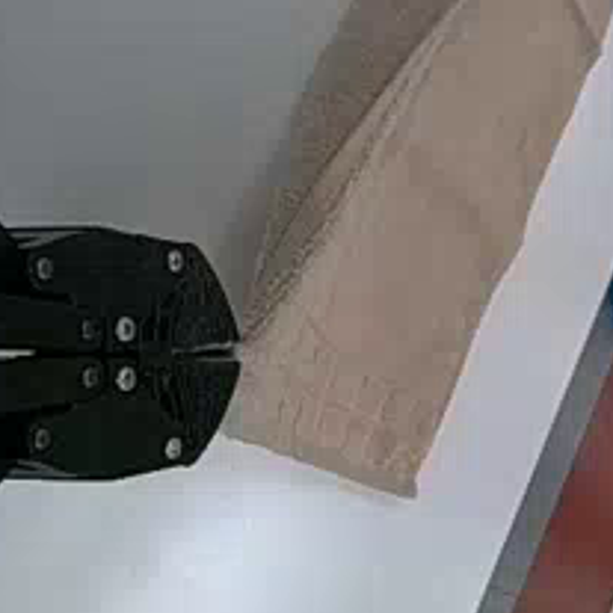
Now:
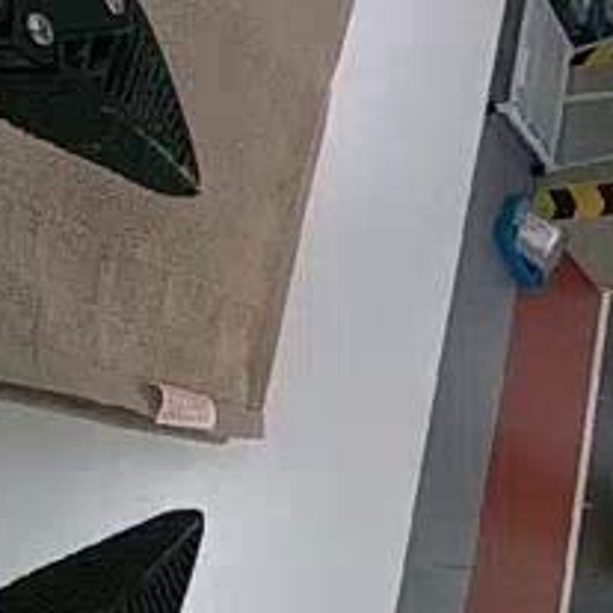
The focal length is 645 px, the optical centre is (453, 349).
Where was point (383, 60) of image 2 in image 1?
[554, 210]
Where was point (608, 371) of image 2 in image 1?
out of view
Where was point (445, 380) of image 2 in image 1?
hidden
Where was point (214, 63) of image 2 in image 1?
[441, 231]
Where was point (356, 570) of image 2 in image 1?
[449, 595]
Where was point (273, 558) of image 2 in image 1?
[398, 575]
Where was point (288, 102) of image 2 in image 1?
[482, 254]
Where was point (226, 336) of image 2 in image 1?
[408, 419]
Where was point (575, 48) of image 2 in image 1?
out of view
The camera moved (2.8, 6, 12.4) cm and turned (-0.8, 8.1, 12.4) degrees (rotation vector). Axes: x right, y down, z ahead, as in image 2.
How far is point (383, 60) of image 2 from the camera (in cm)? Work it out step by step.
Match in image 1: (554, 210)
Lens distortion: small
With the camera's turn undone = (554, 210) rotated by (0.8, -8.1, -12.4) degrees = (430, 193)
Parallax in y = 193 − 60 = 133 px
Pixels from centre = 193 − 349 = -156 px
Depth = (focal length × move down − pixels from centre × move ahead) / parallax = (645 × 6 − (-156) × 12.4) / 133 = (3870 − (-1934.4)) / 133 = 5804.4 / 133 = 43.6 cm
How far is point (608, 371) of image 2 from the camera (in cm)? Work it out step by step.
Match in image 1: out of view, so can't triangulate
Depth by eye ≈ 324.3 cm
